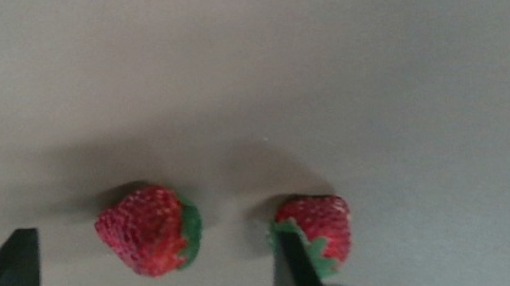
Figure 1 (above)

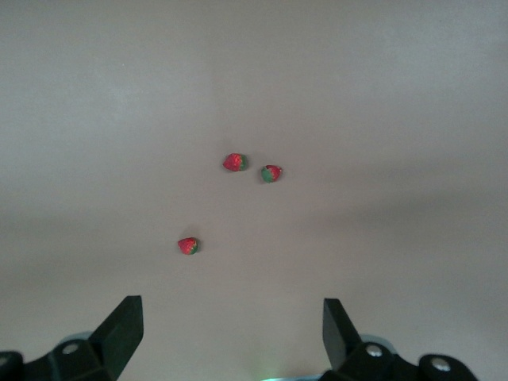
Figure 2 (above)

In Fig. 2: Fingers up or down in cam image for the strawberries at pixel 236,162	Up.
